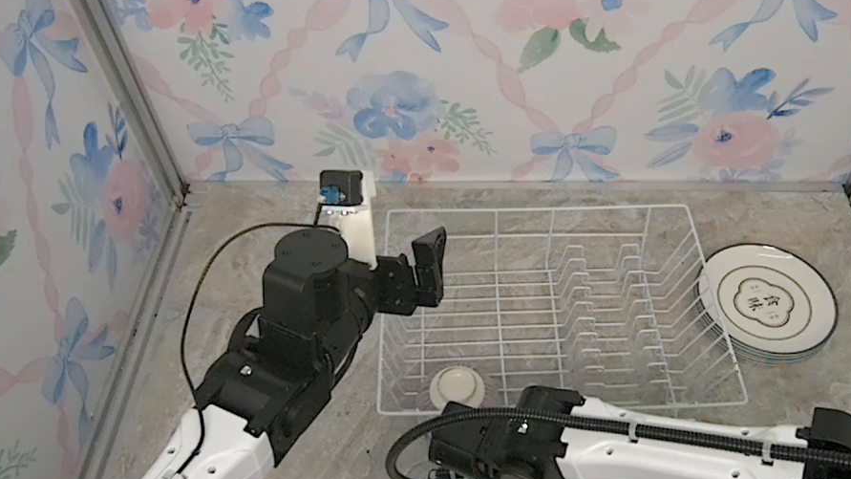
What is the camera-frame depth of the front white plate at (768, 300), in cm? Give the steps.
True span ≈ 19.4 cm
Opposite edges: (702, 300), (834, 300)
Span in the image = 834 - 702 = 132 px
Focal length ≈ 710 px
Distance = focal length × true span / span in the image = 710 × 19.4 / 132 = 104.3 cm
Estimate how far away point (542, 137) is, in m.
1.20
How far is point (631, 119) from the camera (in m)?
1.16
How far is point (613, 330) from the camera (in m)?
1.05
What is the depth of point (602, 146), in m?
1.21
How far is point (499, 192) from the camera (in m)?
1.22
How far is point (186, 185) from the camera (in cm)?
124.9
